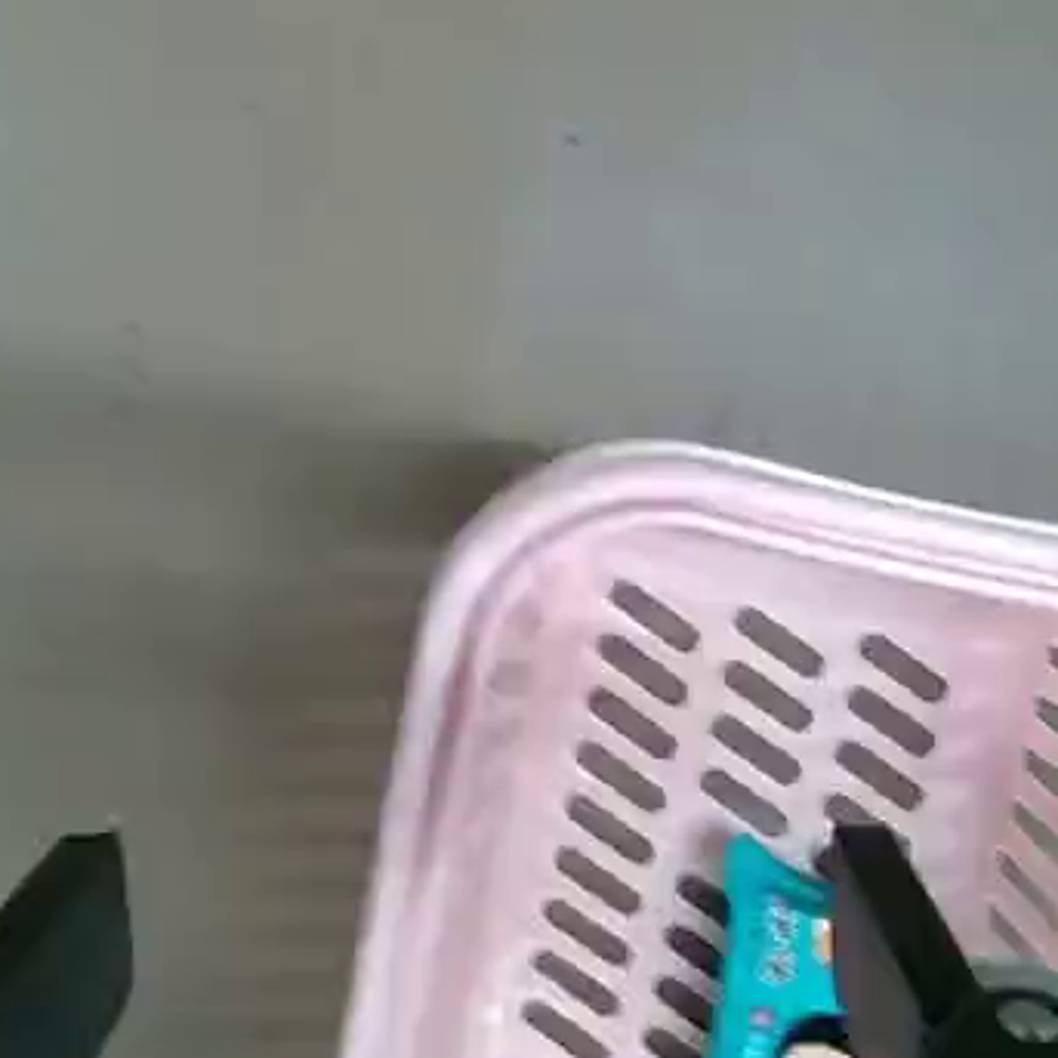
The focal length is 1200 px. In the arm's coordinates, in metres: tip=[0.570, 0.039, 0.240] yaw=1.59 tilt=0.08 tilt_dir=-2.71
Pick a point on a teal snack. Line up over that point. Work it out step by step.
Teal snack: pixel (775, 1016)
Going straight down, the gripper lands at: (555, 554)
Error right in the picture ≈ 0.066 m
Error up in the picture ≈ -0.135 m
Picture right, in the arm's axes = (cos(yaw), sin(yaw)) = (cos(1.59), sin(1.59)) = (-0.019, 1.000)
Picture up, in the arm's axes = (-sin(yaw), cos(yaw)) = (-1.000, -0.019)
Move = error right · picture right + error up · picture up = 0.066 · (-0.019, 1.000) + (-0.135) · (-1.000, -0.019) = (0.134, 0.069) m
Goal = tip + move = (0.570, 0.039) + (0.134, 0.069) = (0.704, 0.108) m
Distance to move = √(0.134² + 0.069²) = 0.151 m
Lined up to begin with (within 0.02 m)? 0.151 ≥ 0.02, so no
